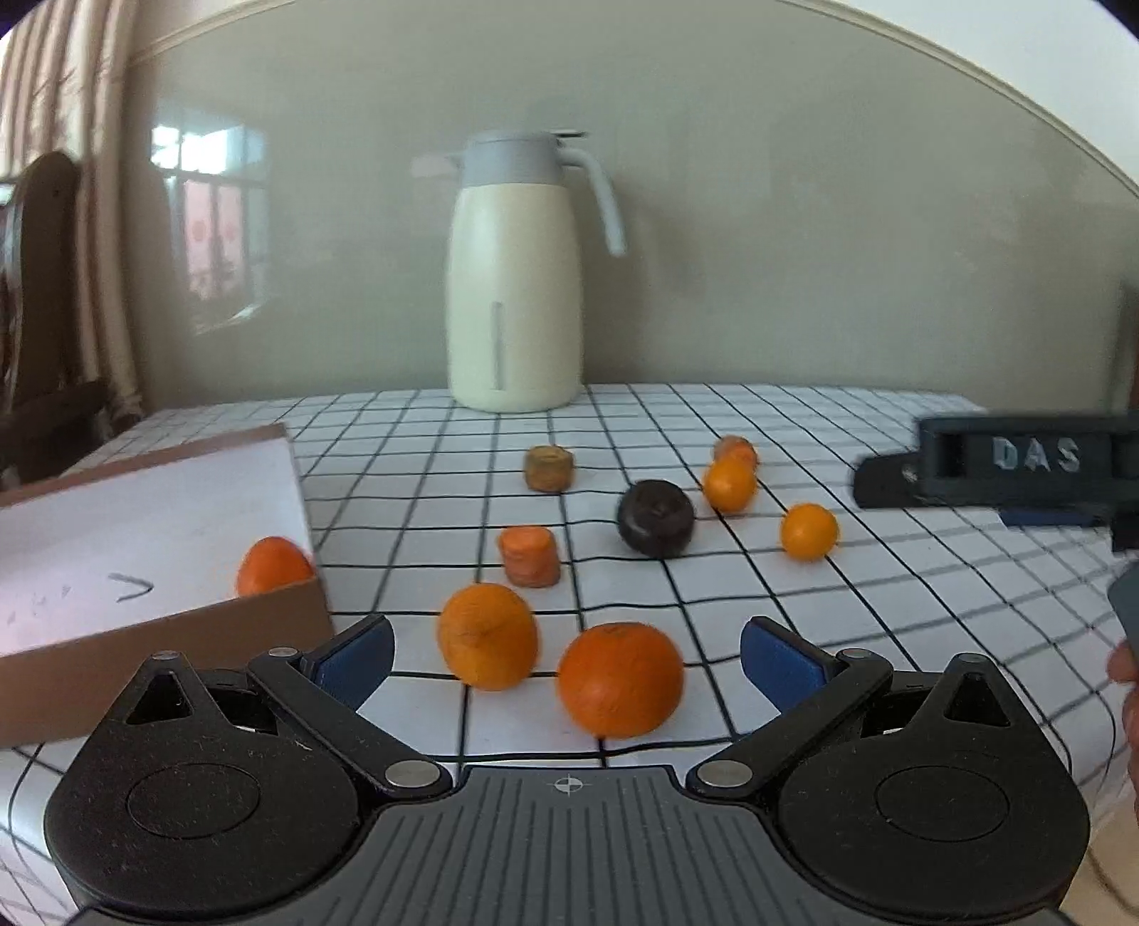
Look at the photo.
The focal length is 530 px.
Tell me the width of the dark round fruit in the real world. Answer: That'd be about 4.1 cm.
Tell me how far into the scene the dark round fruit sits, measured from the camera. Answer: It's 26.8 cm away.
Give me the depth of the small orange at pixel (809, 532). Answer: Close to 25.7 cm.
